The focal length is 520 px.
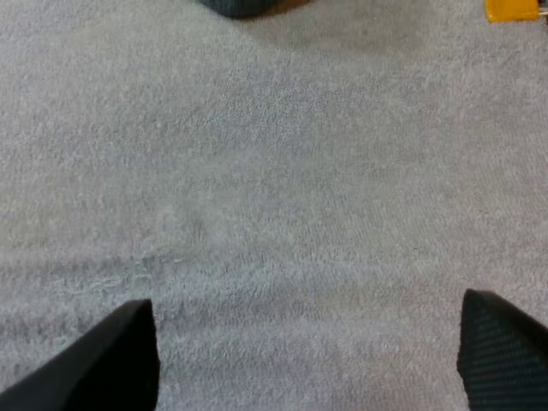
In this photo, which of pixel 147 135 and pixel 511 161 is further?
pixel 147 135

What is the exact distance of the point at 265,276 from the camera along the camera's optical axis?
298mm

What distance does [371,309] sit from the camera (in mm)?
276

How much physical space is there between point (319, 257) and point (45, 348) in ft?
0.54

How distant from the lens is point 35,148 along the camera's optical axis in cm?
38.7

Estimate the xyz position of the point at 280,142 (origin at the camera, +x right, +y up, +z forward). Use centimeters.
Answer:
(0.0, 4.8, 34.8)

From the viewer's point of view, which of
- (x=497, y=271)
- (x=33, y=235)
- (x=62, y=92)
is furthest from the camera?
(x=62, y=92)

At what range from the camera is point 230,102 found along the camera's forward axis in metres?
0.38

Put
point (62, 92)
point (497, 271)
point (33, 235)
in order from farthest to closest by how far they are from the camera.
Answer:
point (62, 92), point (33, 235), point (497, 271)

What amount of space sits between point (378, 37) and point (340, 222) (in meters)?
0.16

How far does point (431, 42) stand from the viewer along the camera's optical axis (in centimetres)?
36.9

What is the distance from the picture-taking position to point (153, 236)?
1.071 ft

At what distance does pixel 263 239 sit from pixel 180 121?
0.396ft

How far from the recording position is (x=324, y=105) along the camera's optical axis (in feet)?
1.17

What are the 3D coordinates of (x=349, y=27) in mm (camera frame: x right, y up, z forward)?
(52, 139, 392)

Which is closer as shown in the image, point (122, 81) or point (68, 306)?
point (68, 306)

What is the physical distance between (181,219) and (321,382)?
0.14 meters

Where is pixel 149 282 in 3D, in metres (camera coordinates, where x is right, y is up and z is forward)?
(-0.077, -0.041, 0.309)

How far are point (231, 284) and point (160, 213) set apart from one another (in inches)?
2.89

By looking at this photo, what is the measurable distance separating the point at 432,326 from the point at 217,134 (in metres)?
0.19

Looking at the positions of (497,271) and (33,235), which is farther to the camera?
(33,235)

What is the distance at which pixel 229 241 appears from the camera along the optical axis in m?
0.32

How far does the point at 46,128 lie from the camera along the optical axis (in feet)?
1.30
